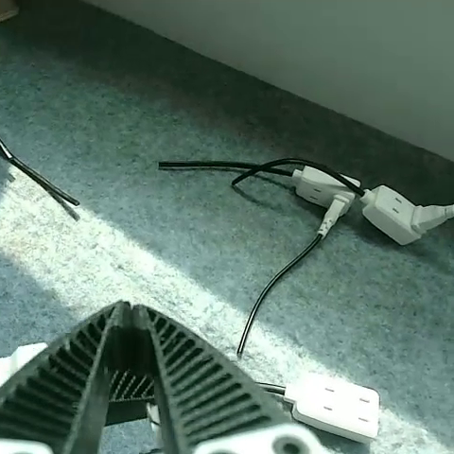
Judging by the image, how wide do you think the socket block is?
Maybe 3.4 cm.

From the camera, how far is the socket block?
Somewhere near 28.0 cm.

